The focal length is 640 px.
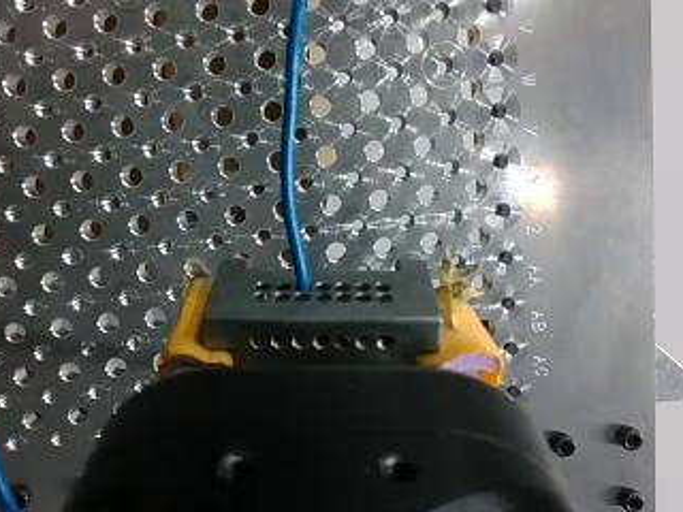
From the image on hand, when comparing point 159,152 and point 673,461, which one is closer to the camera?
point 159,152

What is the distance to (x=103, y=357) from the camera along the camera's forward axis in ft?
0.952

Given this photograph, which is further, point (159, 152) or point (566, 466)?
point (566, 466)

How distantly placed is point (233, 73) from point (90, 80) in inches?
2.28

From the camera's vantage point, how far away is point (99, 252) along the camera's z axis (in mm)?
280

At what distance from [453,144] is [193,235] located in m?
0.119

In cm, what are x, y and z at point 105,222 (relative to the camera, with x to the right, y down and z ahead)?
(-10.2, -1.4, 27.7)

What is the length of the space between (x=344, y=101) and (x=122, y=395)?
16.6 cm

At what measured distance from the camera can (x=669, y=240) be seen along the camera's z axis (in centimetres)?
29.3

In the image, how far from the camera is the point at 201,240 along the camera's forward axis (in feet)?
0.924

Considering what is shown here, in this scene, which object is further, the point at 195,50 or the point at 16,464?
the point at 16,464

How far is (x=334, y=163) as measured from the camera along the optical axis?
0.905 ft

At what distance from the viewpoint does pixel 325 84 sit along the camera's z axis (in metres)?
0.268

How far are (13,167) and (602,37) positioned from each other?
0.250 m

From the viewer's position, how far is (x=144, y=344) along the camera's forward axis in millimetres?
289

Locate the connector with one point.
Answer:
(319, 321)

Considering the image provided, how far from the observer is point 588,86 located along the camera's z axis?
274 millimetres

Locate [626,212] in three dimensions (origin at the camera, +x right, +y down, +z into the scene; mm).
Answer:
(123, -19, 283)
